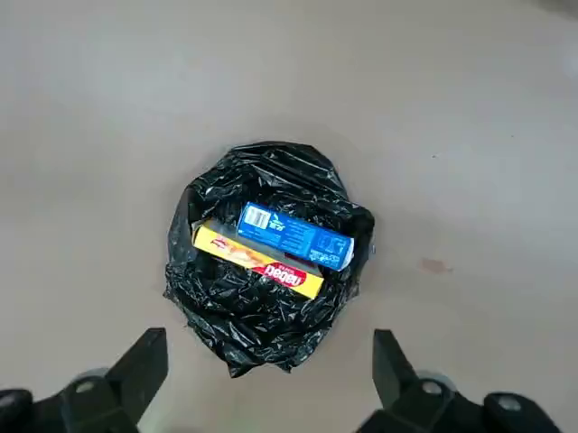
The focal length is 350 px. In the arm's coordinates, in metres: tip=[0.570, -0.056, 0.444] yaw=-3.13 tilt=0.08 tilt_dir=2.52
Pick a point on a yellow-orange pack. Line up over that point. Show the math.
Yellow-orange pack: pixel (213, 238)
Spot straight below the gripper: (272, 209)
Error right in the image ≈ -0.085 m
Error up in the image ≈ -0.036 m
Image right, in the arm's axes = (cos(yaw), sin(yaw)) = (cos(-3.13), sin(-3.13)) = (-1.000, -0.012)
Image up, in the arm's axes = (-sin(yaw), cos(yaw)) = (0.012, -1.000)
Move = error right * image right + error up * image up = -0.085 * (-1.000, -0.012) + (-0.036) * (0.012, -1.000) = (0.085, 0.037) m
New position = tip + move = (0.570, -0.056) + (0.085, 0.037) = (0.655, -0.019) m
Length of the move = sqrt(0.085^2 + 0.037^2) = 0.093 m
Already lined up (within 0.02 m)? 0.093 >= 0.02, so no
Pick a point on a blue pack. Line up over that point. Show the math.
Blue pack: pixel (320, 245)
Spot straight below the gripper: (272, 209)
Error right in the image ≈ 0.074 m
Error up in the image ≈ -0.058 m
Image right, in the arm's axes = (cos(yaw), sin(yaw)) = (cos(-3.13), sin(-3.13)) = (-1.000, -0.012)
Image up, in the arm's axes = (-sin(yaw), cos(yaw)) = (0.012, -1.000)
Move = error right * image right + error up * image up = 0.074 * (-1.000, -0.012) + (-0.058) * (0.012, -1.000) = (-0.075, 0.057) m
New position = tip + move = (0.570, -0.056) + (-0.075, 0.057) = (0.495, 0.001) m
Length of the move = sqrt((-0.075)^2 + 0.057^2) = 0.094 m
Already lined up (within 0.02 m)? 0.094 >= 0.02, so no
